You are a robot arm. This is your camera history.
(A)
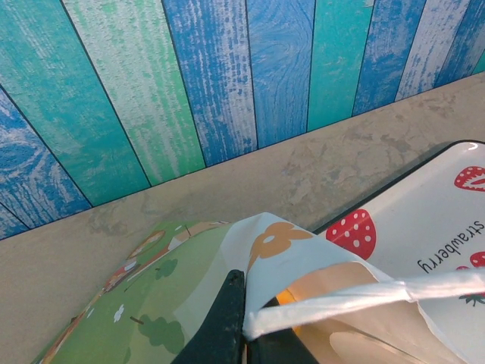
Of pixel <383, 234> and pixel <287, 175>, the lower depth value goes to pixel <383, 234>.
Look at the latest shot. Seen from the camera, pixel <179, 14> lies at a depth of 13.0 in.
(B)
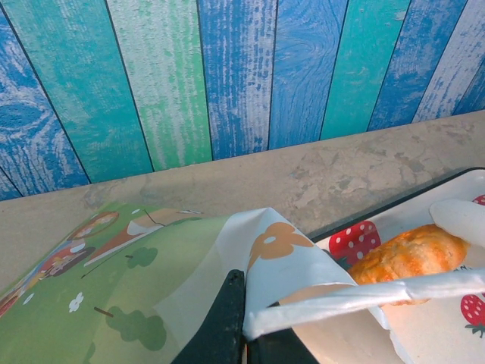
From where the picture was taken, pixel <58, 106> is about 14.2 in away.
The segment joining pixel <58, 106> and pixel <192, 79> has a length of 6.6 in.
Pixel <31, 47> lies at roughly 12.3 in from the camera.
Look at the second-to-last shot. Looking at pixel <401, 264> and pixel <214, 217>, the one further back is pixel <214, 217>.
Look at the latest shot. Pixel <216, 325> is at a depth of 2.4 in.
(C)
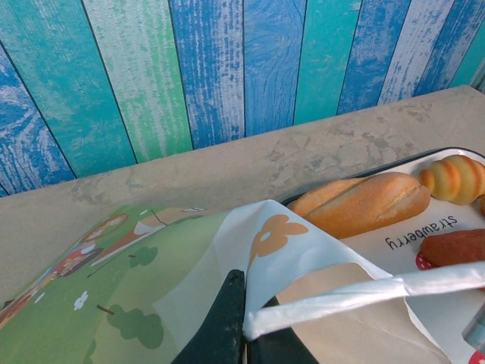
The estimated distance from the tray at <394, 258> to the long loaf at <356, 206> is 3.2 in.
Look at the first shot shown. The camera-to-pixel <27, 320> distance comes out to 13.5 in.
